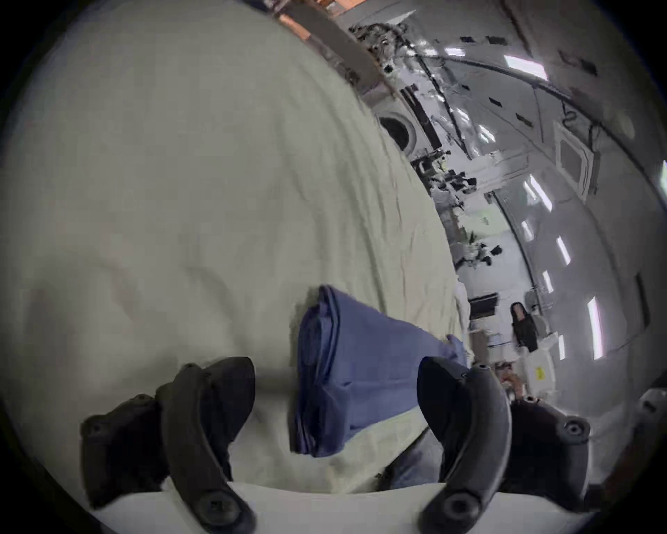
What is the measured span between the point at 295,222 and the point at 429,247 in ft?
1.933

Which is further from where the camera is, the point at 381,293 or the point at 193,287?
the point at 381,293

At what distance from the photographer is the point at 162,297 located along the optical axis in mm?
78

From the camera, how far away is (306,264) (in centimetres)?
17.3

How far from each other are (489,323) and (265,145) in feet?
21.500

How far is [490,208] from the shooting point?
14.373 ft

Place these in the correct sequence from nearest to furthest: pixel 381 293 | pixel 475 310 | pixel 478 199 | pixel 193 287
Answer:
pixel 193 287 < pixel 381 293 < pixel 475 310 < pixel 478 199

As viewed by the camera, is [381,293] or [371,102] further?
[371,102]

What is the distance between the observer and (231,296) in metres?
0.112

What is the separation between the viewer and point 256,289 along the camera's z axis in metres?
0.128

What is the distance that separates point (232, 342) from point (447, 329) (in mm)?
715

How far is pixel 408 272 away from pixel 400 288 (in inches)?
2.69

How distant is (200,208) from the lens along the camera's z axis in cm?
10.3

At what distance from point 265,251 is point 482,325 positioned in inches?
258.77

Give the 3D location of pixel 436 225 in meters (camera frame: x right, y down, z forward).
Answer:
(0.565, -0.230, 0.978)

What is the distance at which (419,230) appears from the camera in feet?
1.877

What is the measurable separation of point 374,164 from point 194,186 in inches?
15.58

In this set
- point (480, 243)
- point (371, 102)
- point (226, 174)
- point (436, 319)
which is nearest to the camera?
point (226, 174)

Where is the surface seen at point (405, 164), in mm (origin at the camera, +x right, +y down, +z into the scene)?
(331, -472, 798)

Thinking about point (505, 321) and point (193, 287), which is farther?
point (505, 321)

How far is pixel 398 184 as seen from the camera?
20.90 inches

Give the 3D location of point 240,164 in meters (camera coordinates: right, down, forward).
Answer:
(-0.074, -0.082, 0.133)

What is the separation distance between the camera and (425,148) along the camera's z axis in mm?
1289
